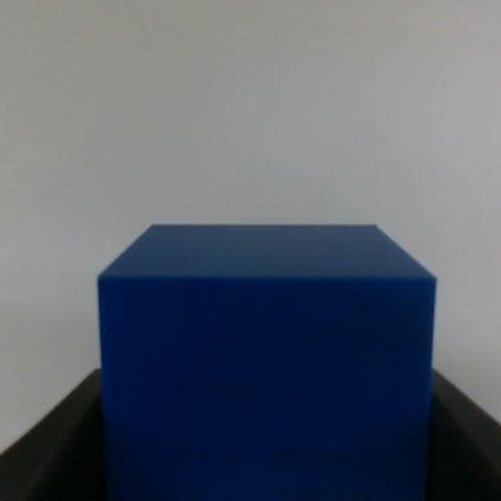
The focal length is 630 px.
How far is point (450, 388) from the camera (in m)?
0.11
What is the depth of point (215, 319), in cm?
10.3
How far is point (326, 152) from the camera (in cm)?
29.2
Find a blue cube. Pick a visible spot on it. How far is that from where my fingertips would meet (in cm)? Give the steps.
Where the fingertips would meet: pixel (270, 423), depth ≈ 11.9 cm
Blue cube: pixel (266, 319), depth ≈ 10.3 cm
Ahead = object depth - fingertip depth = 10.3 - 11.9 = -1.6 cm
Right of the fingertips ≈ -0.2 cm
Down from the fingertips ≈ -2.1 cm
Distance = √(ahead² + right² + down²) = √((-1.6)² + (-0.2)² + (-2.1)²) = 2.6 cm
